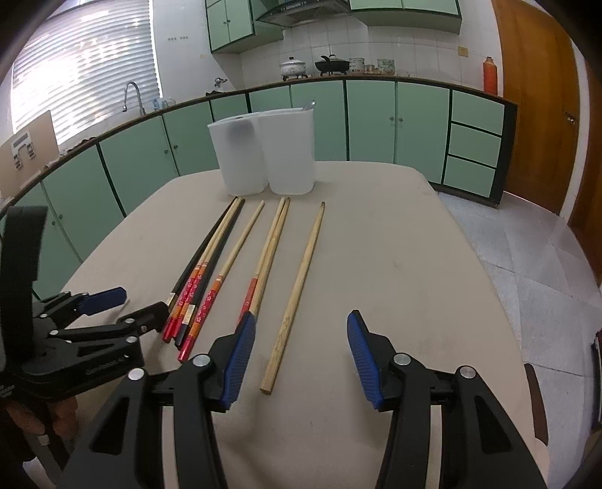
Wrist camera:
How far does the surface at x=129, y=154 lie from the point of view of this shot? 106.5 cm
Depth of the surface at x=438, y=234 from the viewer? 22.6 cm
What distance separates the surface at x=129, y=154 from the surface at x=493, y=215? 241.2 cm
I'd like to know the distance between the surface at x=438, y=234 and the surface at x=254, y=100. 210.9 cm
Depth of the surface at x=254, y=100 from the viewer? 171.3 cm
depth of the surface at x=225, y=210 31.5 cm
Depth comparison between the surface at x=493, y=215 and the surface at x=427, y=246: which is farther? the surface at x=493, y=215
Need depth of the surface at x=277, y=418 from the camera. 11.1 cm
